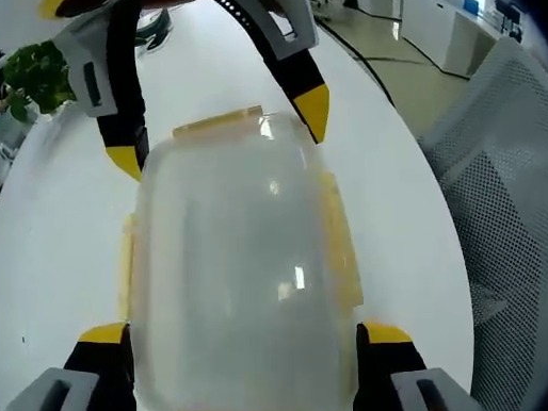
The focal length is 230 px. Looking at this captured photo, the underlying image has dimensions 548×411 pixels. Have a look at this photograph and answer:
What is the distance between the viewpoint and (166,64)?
362mm

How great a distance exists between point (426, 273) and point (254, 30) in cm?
19.5

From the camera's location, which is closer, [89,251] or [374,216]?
[374,216]

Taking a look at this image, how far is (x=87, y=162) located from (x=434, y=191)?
46.0 centimetres

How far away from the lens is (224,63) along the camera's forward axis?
0.311 metres

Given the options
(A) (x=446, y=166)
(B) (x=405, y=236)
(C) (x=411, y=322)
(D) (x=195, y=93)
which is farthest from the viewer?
(D) (x=195, y=93)

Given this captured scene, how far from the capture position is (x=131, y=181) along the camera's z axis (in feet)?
0.743

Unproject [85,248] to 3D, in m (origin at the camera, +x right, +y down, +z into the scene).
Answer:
(-0.223, 0.048, 0.197)

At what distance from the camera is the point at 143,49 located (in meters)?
0.473

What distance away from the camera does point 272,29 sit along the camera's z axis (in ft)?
0.258

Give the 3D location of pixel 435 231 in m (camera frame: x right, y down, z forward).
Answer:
(0.139, 0.019, 0.157)

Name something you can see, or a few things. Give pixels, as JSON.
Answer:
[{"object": "mesh chair", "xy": [517, 207]}, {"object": "green plant", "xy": [37, 75]}, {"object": "container", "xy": [239, 282]}]

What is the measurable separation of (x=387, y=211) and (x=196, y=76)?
0.331m

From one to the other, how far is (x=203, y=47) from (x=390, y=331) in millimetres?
518

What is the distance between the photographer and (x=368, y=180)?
0.185 metres

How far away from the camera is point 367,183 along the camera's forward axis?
184 millimetres

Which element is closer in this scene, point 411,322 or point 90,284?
point 411,322

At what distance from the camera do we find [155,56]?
16.00 inches
